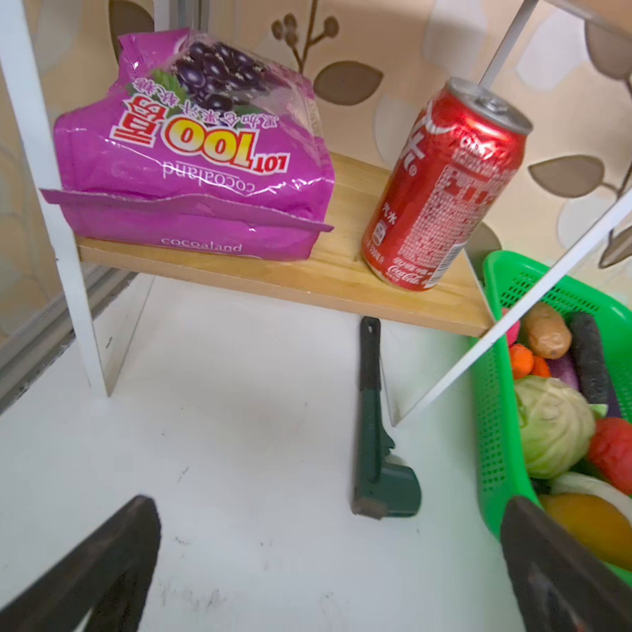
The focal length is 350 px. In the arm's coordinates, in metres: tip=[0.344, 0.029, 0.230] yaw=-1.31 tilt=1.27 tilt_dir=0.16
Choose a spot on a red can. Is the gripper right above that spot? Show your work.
Red can: pixel (445, 180)
Going straight down, the gripper lands at: (224, 627)
Offset right in the image ≈ 0.056 m
Offset up in the image ≈ 0.157 m
Image right, in the arm's axes = (cos(yaw), sin(yaw)) = (cos(-1.31), sin(-1.31)) = (0.258, -0.966)
Image up, in the arm's axes = (-sin(yaw), cos(yaw)) = (0.966, 0.258)
Move = offset right × image right + offset up × image up = 0.056 × (0.258, -0.966) + 0.157 × (0.966, 0.258) = (0.166, -0.014) m
New position = tip + move = (0.344, 0.029) + (0.166, -0.014) = (0.510, 0.015) m
Distance to move = √(0.166² + (-0.014)²) = 0.167 m
Lined up (within 0.02 m)? 0.167 ≥ 0.02, so no
